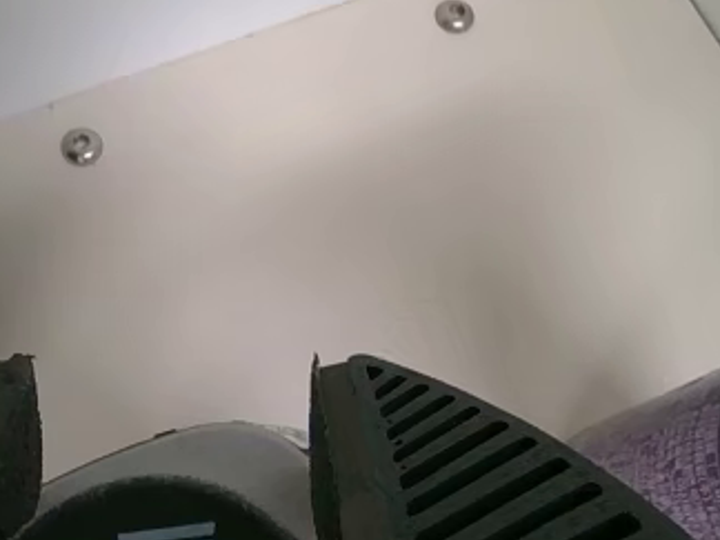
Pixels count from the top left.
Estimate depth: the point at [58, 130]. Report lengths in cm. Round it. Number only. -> 28
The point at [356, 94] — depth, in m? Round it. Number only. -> 0.31
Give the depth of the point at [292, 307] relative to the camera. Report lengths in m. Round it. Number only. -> 0.27
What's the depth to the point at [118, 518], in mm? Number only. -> 79
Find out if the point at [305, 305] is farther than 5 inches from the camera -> yes
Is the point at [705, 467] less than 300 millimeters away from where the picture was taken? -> yes
